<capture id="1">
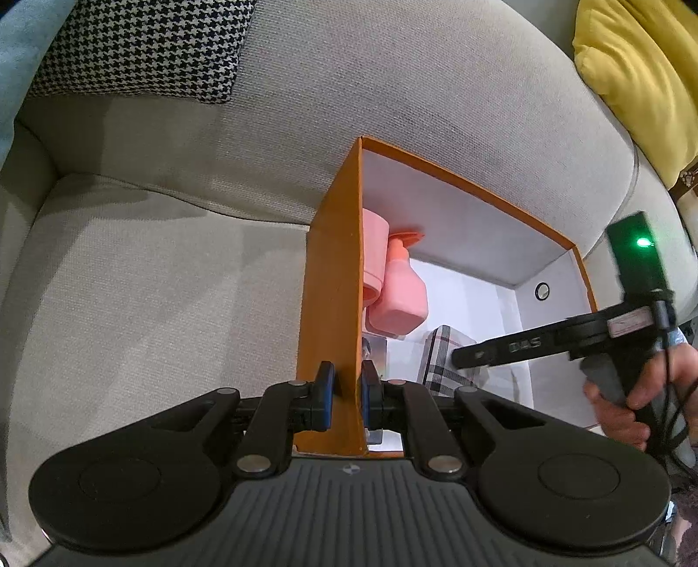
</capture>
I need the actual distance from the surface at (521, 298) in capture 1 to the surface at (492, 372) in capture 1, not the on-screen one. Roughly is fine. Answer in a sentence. A straight line from the surface at (521, 298) in capture 1 to the surface at (492, 372) in capture 1 would be 0.12 m long.
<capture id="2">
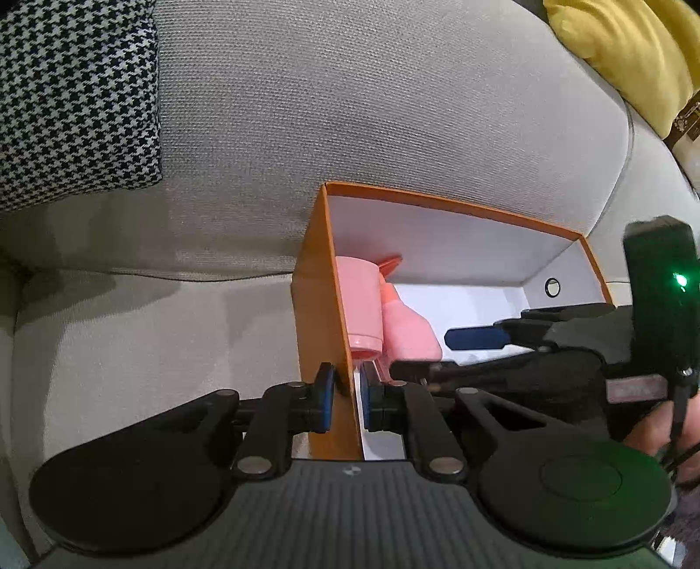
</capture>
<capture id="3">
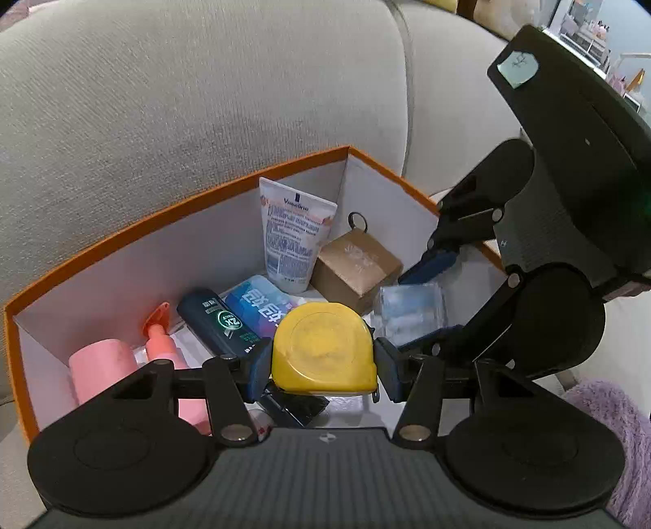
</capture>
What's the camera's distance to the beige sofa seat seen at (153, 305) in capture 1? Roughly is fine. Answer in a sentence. The range from the camera to the beige sofa seat seen at (153, 305) in capture 1 is 0.21 m.
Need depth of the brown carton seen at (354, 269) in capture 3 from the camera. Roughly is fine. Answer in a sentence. The distance between the camera and the brown carton seen at (354, 269) in capture 3 comes out to 0.25 m.
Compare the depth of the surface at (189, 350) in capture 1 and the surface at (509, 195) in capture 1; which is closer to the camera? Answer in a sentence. Checking the surface at (189, 350) in capture 1 against the surface at (509, 195) in capture 1, the one with less depth is the surface at (189, 350) in capture 1.
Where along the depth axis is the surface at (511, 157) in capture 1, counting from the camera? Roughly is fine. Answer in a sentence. The estimated depth of the surface at (511, 157) in capture 1 from the camera is 0.27 m.
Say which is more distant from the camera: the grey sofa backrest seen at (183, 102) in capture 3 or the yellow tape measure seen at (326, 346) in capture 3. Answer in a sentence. As for the grey sofa backrest seen at (183, 102) in capture 3 and the yellow tape measure seen at (326, 346) in capture 3, the farther away is the grey sofa backrest.
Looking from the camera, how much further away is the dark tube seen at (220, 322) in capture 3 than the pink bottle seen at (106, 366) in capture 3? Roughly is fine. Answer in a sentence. How much farther the dark tube seen at (220, 322) in capture 3 is than the pink bottle seen at (106, 366) in capture 3 from the camera: 0.06 m.
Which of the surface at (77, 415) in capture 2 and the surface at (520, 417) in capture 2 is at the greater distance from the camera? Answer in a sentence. For the surface at (77, 415) in capture 2 versus the surface at (520, 417) in capture 2, the deeper object is the surface at (77, 415) in capture 2.
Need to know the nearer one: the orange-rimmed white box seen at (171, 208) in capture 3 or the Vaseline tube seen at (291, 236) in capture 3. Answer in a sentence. Comparing the orange-rimmed white box seen at (171, 208) in capture 3 and the Vaseline tube seen at (291, 236) in capture 3, the smaller distance from the camera belongs to the orange-rimmed white box.
